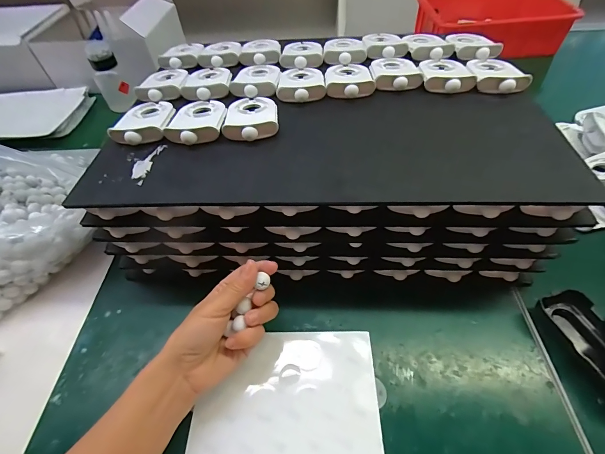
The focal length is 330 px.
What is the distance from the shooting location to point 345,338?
343mm

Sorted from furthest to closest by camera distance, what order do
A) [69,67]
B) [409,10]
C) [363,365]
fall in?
[409,10] → [69,67] → [363,365]

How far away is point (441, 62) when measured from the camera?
43.0 cm

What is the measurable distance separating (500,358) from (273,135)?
1.068 ft

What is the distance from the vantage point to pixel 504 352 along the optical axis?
32.8 cm

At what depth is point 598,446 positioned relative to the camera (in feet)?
0.91

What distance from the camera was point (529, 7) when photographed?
2.529ft

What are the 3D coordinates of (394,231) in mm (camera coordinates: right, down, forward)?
(92, 5, 326)

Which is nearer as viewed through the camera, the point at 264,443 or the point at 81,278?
the point at 264,443

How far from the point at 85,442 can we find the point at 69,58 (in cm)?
81.2

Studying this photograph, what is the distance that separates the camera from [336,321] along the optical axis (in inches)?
14.16

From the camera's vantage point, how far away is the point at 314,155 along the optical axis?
321 mm

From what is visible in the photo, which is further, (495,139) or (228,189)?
(495,139)

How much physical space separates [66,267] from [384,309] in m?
0.39

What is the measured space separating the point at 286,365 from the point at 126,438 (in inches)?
5.65

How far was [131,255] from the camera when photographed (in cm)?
36.6

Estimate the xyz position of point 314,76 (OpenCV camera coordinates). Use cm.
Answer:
(1.6, -19.2, 41.8)

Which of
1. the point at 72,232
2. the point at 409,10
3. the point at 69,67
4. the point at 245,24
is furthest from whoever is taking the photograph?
the point at 245,24

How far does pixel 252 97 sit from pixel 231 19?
1215mm

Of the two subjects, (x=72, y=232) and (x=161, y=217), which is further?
(x=72, y=232)

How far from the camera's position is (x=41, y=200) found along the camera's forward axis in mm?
424

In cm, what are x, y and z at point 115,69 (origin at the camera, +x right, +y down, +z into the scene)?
(-36.5, -30.8, 63.7)

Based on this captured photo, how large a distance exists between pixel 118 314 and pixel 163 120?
227 millimetres
